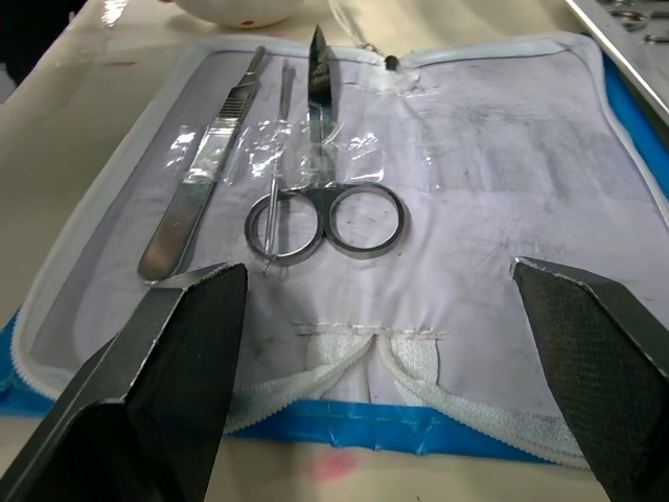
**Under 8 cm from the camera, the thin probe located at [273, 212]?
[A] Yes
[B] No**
[B]

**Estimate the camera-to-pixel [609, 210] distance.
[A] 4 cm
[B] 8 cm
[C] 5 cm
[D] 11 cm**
[D]

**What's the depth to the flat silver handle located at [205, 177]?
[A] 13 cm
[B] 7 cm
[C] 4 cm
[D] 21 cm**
[A]

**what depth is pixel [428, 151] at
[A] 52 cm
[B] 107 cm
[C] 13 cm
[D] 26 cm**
[C]

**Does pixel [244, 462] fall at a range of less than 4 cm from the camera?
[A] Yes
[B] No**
[B]

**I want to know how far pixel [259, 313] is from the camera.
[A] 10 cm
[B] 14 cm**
[A]

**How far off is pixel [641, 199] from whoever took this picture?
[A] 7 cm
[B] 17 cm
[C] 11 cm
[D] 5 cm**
[C]

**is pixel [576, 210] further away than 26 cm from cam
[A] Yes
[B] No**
[B]

